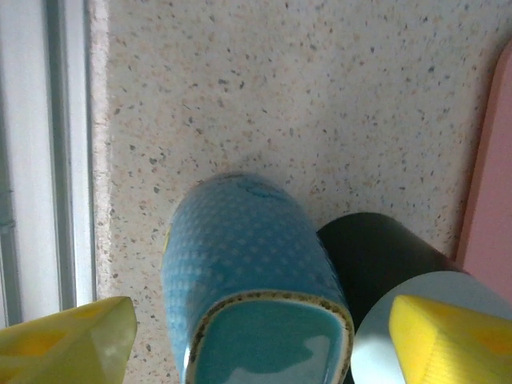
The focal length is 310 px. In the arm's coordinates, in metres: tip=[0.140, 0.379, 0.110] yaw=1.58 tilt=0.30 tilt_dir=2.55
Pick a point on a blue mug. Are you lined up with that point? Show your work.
Blue mug: pixel (258, 315)
Going straight down, the gripper lands at: (261, 311)
Gap right in the picture ~ -0.002 m
Gap up in the picture ~ 0.002 m
Picture right, in the arm's axes = (cos(yaw), sin(yaw)) = (cos(1.58), sin(1.58)) = (-0.009, 1.000)
Picture up, in the arm's axes = (-sin(yaw), cos(yaw)) = (-1.000, -0.009)
Move = gap right * picture right + gap up * picture up = -0.002 * (-0.009, 1.000) + 0.002 * (-1.000, -0.009) = (-0.002, -0.002) m
Target = tip + move = (0.140, 0.379) + (-0.002, -0.002) = (0.138, 0.377) m
Length of the move = sqrt((-0.002)**2 + (-0.002)**2) = 0.003 m
Lined up (within 0.02 m)? 0.003 < 0.02, so yes
